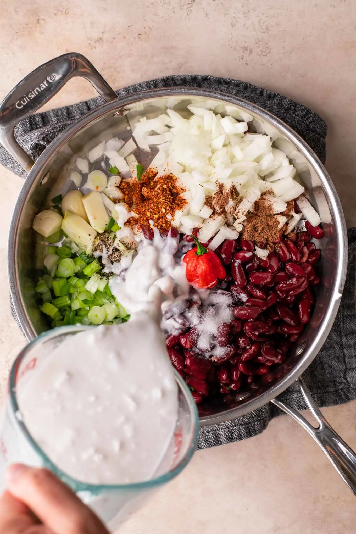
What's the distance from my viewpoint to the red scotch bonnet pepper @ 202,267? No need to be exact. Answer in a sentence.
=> Its depth is about 54 centimetres.
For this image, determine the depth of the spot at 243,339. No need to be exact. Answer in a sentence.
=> The depth is 55 centimetres.
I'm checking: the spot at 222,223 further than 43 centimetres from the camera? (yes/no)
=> yes
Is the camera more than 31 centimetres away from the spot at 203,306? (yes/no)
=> yes
